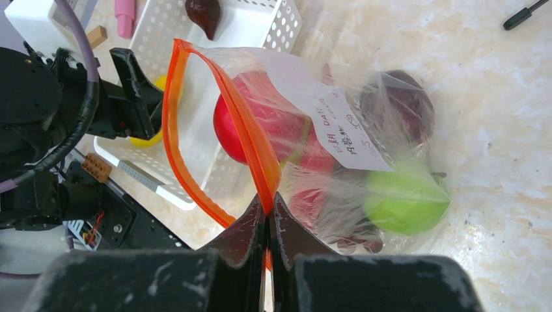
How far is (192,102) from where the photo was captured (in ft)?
1.453

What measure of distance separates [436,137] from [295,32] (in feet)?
0.718

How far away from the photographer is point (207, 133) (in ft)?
1.393

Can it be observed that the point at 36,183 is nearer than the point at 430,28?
No

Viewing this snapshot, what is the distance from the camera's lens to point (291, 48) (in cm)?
38.3

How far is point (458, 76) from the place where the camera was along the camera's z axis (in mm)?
305

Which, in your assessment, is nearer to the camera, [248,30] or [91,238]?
[248,30]

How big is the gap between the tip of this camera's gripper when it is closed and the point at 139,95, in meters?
0.220

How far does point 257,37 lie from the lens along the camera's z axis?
40.9 centimetres

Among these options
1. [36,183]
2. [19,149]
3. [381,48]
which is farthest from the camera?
[36,183]

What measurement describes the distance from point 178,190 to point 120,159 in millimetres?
101

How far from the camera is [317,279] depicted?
32mm

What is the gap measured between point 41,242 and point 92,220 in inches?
6.32

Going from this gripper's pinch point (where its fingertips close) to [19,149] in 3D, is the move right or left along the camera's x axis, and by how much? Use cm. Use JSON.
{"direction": "left", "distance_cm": 18.2}

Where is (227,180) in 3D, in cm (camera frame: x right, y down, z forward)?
(-6.4, 2.9, 36.9)

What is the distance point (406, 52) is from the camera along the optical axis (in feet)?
1.080

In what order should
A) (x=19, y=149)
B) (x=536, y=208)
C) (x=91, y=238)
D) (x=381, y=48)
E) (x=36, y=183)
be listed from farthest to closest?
1. (x=91, y=238)
2. (x=36, y=183)
3. (x=381, y=48)
4. (x=536, y=208)
5. (x=19, y=149)

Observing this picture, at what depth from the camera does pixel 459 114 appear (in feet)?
0.988

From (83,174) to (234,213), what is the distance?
32.8cm

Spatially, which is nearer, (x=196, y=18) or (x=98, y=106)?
(x=98, y=106)

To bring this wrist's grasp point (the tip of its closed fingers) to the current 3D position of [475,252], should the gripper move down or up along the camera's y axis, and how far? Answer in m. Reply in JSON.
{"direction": "down", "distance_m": 0.076}

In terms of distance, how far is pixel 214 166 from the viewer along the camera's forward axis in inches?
12.70

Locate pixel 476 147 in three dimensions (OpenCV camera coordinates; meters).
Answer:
(0.210, -0.011, 0.292)

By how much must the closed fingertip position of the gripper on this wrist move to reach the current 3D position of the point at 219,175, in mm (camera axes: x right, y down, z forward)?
(-65, 1, 194)

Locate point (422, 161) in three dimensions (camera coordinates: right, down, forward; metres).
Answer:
(0.159, 0.004, 0.304)

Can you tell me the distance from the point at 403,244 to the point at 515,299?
10.5cm

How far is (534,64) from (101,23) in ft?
2.280
